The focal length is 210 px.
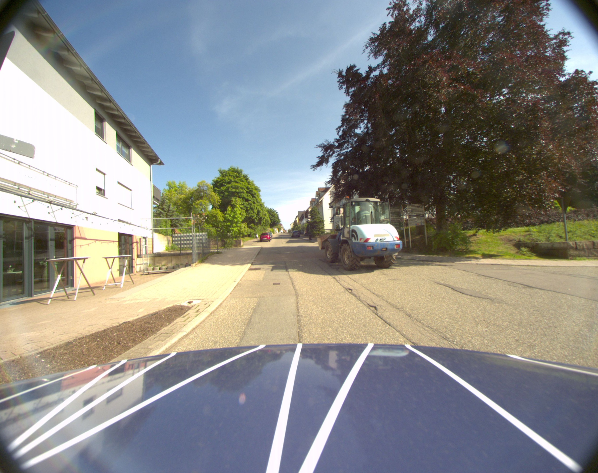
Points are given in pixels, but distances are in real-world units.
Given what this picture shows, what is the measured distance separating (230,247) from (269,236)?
12.1 m

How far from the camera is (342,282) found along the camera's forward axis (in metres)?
6.66

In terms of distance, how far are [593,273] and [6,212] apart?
18102 mm

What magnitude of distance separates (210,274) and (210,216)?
17978 millimetres

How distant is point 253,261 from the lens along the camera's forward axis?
12.1 m

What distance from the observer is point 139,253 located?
13.5 m

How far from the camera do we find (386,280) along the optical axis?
6.80 meters

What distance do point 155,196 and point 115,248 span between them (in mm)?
7798

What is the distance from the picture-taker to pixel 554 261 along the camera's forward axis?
911 centimetres

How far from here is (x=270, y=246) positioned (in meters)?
24.1

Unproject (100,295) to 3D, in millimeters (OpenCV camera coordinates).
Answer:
(-6542, 1870, 6893)

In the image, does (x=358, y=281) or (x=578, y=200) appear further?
(x=578, y=200)

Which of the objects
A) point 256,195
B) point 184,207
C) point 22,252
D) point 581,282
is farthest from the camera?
point 256,195

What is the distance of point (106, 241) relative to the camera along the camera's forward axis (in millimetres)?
10444

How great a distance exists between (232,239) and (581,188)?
55765 mm

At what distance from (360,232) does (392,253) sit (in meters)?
1.20

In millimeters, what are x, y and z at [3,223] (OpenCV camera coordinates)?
(-8364, -428, 5915)

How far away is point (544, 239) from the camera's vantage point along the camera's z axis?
35.8ft

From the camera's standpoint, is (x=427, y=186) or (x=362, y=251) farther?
(x=427, y=186)

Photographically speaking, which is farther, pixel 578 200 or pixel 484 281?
pixel 578 200

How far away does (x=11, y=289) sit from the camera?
940cm

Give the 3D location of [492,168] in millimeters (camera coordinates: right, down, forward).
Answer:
(7789, -2858, 8501)

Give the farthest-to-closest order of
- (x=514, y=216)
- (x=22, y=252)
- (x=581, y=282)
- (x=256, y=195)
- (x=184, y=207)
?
(x=256, y=195) → (x=184, y=207) → (x=514, y=216) → (x=22, y=252) → (x=581, y=282)
